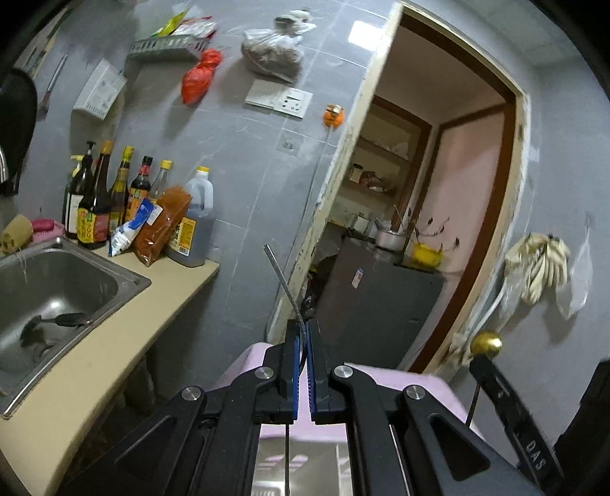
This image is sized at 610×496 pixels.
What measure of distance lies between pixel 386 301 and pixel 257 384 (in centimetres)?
115.6

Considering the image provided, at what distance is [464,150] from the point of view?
1.179 meters

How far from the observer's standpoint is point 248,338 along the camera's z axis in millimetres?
737

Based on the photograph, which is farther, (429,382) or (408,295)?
(408,295)

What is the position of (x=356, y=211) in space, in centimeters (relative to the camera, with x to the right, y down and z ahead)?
(47.5, -46.4, 195.0)

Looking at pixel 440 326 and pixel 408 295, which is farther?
pixel 408 295

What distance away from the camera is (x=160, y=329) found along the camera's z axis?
1.049 feet

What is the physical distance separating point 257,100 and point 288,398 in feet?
2.223

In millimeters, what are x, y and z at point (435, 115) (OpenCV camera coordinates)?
(1217, -1366, 1552)

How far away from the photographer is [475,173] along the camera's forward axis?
3.484 ft

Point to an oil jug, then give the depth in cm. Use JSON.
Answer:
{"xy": [195, 225], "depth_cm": 52.2}

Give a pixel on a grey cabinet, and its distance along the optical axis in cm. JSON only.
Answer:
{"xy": [381, 301], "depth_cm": 112.3}

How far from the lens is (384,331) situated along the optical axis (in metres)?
1.186

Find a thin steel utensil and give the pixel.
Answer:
(282,277)

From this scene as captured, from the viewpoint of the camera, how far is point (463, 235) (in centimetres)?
110.5

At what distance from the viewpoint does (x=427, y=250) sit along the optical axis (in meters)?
1.208

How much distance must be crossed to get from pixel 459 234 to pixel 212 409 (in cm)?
146.4

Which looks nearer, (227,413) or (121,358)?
(227,413)

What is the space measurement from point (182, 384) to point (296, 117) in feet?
3.397

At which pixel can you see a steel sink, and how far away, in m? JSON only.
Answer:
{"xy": [126, 281], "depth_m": 0.380}

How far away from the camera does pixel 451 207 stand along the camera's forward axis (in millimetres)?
1272

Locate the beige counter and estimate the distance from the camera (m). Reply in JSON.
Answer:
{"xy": [183, 294], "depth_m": 0.437}
